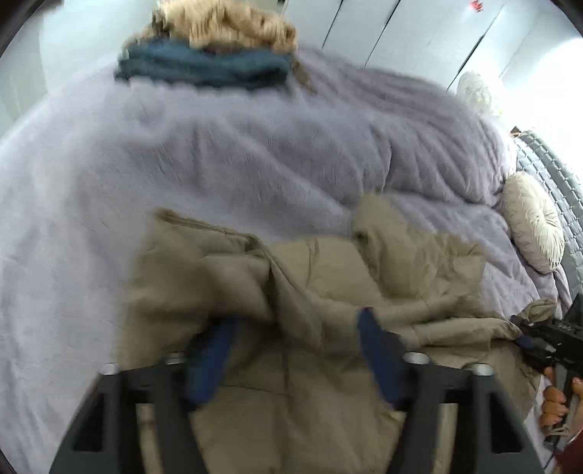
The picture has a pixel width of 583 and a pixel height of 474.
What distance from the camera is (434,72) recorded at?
1.361 m

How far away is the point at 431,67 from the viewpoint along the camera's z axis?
1.337 metres

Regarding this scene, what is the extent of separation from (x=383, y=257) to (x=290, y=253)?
0.328 feet

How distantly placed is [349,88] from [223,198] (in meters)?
0.587

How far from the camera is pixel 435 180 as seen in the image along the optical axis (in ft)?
1.407

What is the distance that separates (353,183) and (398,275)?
0.443ft

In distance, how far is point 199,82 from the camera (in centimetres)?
40.5

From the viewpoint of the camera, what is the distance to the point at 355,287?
8.60 inches

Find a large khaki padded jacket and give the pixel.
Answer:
(333, 302)

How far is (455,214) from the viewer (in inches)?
17.52

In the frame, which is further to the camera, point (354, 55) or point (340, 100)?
point (354, 55)

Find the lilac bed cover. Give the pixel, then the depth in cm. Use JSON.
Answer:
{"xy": [179, 160], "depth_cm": 20.0}

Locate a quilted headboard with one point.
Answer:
(563, 195)

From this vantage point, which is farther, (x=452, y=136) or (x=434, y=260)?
(x=452, y=136)

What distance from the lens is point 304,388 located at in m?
0.164

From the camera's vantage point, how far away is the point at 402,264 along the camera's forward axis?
0.767 ft

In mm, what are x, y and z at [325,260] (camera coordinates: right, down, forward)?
(32, 22, 223)

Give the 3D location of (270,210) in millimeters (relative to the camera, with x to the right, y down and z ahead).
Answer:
(-21, -27, 238)

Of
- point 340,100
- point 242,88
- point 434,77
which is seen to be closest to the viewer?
point 242,88

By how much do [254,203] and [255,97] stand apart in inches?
13.35

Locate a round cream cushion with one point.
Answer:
[532,226]
